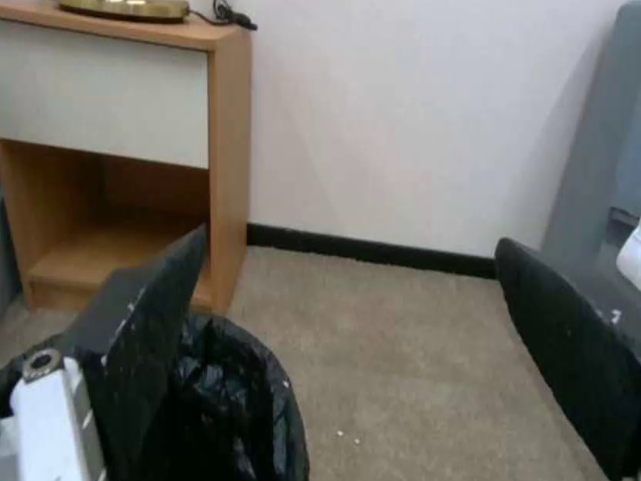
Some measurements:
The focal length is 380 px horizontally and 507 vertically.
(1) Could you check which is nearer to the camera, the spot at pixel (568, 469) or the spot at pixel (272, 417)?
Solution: The spot at pixel (272, 417)
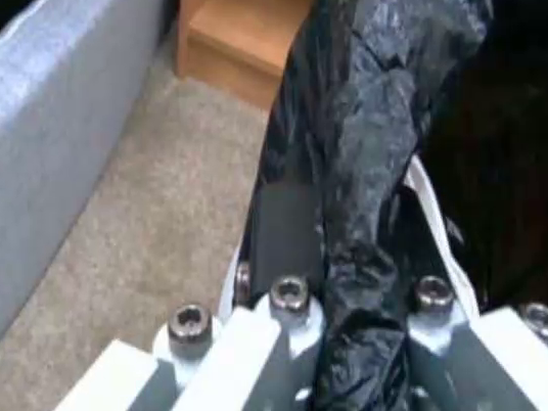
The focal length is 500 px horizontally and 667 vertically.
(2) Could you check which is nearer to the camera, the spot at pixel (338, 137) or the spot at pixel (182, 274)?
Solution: The spot at pixel (338, 137)
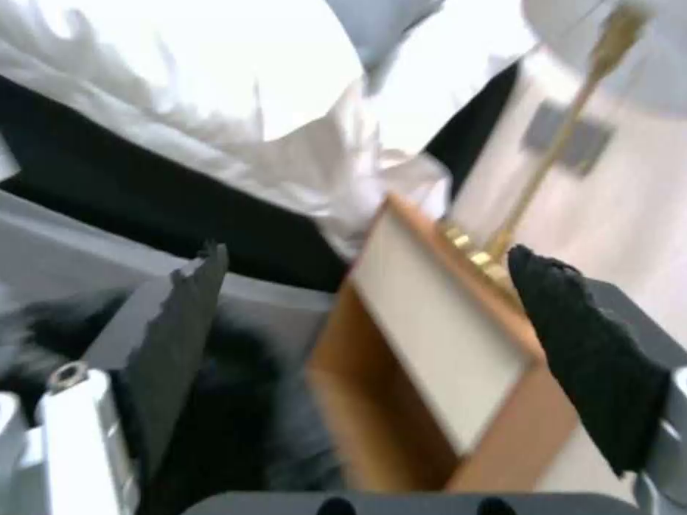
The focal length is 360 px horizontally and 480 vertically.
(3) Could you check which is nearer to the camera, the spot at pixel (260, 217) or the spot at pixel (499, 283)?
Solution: The spot at pixel (499, 283)
